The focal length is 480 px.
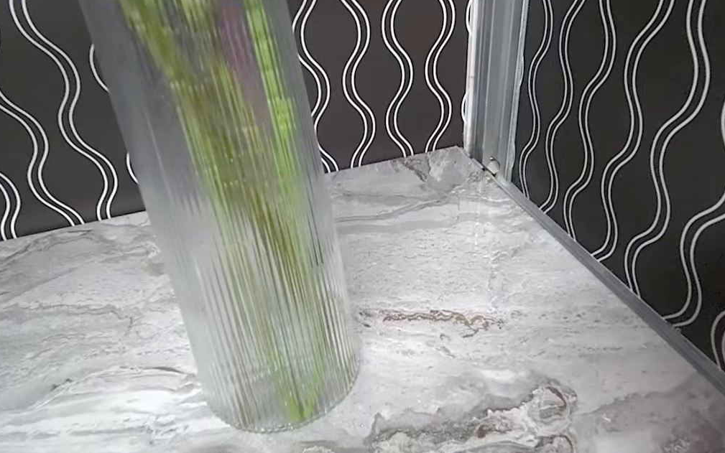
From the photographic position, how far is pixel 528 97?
0.474 meters

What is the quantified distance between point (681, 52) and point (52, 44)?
0.443m

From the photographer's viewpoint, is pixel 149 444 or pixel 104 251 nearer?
pixel 149 444

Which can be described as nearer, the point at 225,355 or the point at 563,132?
the point at 225,355

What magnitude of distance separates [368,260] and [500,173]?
23.8cm

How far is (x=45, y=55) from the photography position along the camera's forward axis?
40.2 cm

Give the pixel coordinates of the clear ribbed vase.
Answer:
(241, 213)

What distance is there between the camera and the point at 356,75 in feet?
1.546

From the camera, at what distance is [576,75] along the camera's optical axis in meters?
0.397

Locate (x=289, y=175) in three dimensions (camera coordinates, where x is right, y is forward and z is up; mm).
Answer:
(-27, 185, 17)

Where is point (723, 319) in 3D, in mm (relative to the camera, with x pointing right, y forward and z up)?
(222, 289, -54)

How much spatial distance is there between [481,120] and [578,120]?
0.116 m

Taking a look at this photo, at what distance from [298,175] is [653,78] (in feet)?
0.842

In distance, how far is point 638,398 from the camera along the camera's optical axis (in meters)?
0.228

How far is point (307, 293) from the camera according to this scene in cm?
20.7

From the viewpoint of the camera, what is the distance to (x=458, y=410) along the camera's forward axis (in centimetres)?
23.1

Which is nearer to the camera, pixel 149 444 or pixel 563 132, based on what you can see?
pixel 149 444

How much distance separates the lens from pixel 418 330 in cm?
27.9
